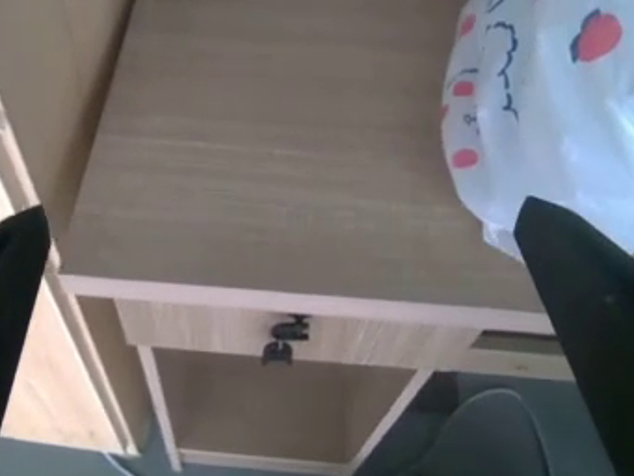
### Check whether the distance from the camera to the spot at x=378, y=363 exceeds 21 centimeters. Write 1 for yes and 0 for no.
1

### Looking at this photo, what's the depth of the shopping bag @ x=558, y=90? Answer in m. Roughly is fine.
0.36 meters.

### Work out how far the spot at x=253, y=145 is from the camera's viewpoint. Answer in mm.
Roughly 471 millimeters.

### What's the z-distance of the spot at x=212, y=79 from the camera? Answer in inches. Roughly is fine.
20 inches or so.

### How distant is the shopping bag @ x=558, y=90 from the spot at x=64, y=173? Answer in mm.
Just about 339 millimeters.

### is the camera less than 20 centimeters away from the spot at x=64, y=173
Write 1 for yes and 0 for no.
0

